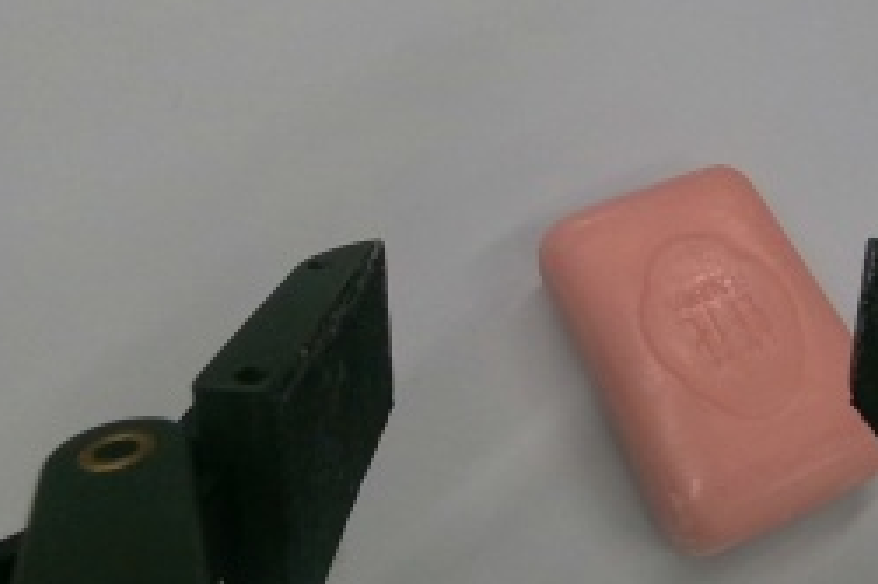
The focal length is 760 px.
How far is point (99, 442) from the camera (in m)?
0.068
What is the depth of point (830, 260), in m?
0.197
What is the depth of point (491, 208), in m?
0.204
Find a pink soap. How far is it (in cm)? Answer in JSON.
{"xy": [711, 354], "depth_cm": 15.6}
